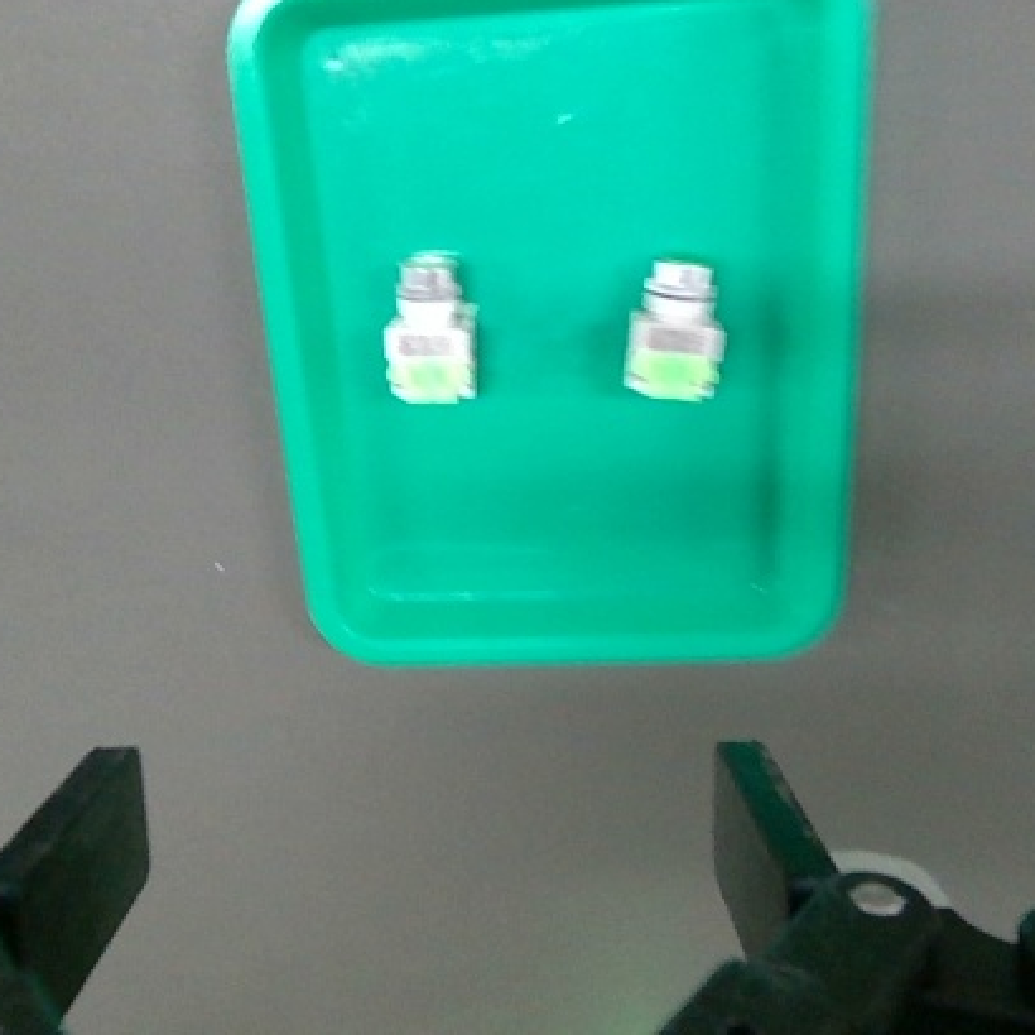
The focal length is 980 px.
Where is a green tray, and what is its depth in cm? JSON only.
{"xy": [564, 114], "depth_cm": 43.6}
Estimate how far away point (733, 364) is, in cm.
46.8
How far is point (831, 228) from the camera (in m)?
0.414
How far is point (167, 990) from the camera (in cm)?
64.0
